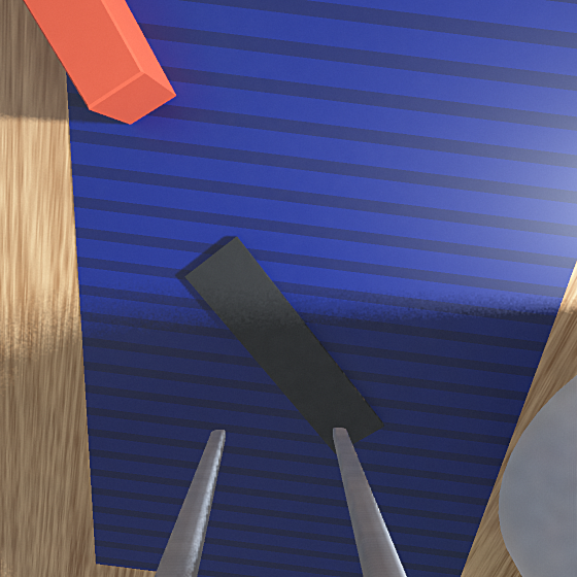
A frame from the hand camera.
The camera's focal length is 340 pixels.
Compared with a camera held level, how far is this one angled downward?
73°
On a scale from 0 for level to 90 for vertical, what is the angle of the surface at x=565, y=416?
90°
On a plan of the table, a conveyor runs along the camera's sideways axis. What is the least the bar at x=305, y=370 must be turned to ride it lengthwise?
53°
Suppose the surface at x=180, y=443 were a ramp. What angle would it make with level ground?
0°
